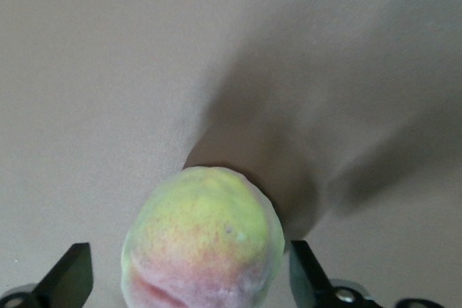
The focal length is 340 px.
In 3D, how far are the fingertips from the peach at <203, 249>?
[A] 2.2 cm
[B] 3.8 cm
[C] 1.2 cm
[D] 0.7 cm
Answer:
[B]
